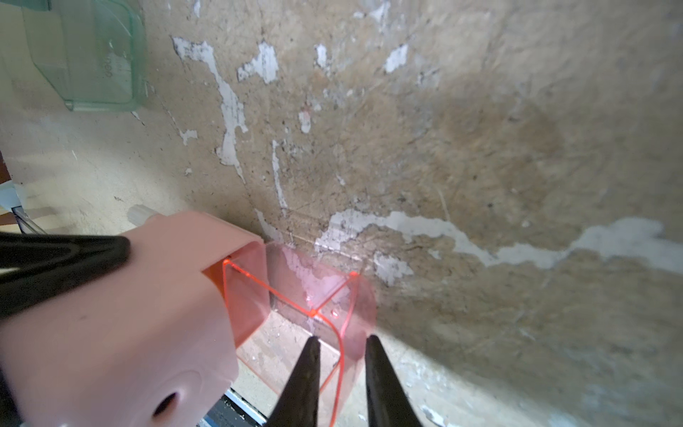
What's the horizontal offset of the partly inserted tray at x=349, y=314 from the tool tip in this view? Tell me briefly. Answer: Best guess: 4 mm to the right.
